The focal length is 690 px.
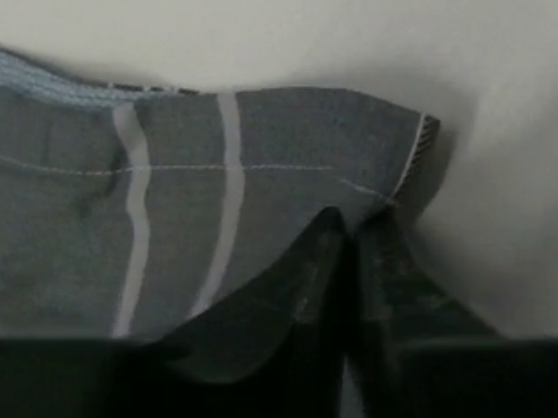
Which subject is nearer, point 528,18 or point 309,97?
point 528,18

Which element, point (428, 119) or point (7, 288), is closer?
point (428, 119)

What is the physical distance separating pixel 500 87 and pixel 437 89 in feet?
0.046

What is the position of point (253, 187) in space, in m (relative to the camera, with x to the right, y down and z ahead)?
(-0.006, -0.005, 0.169)

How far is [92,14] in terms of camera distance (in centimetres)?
19.9

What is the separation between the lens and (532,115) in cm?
13.2

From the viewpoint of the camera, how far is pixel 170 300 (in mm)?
191

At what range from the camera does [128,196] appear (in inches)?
7.65

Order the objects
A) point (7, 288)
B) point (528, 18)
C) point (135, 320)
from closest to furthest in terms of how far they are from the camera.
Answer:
point (528, 18) → point (135, 320) → point (7, 288)

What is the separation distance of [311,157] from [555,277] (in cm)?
5.8

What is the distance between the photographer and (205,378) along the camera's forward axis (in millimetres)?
45

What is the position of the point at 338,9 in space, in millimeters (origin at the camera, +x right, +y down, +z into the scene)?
(13, -45, 153)

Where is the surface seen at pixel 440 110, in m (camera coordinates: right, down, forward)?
(0.034, -0.021, 0.143)

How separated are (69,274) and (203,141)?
64mm

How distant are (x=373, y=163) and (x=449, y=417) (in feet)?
0.380

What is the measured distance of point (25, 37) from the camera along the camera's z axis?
217mm

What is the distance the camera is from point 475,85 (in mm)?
138

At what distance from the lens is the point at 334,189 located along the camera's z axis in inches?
5.99

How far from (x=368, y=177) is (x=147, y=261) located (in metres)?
0.075

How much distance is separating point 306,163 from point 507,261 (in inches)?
1.94

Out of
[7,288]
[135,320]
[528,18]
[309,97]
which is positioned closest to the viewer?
[528,18]

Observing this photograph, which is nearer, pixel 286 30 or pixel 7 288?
pixel 286 30

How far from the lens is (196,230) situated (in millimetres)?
182
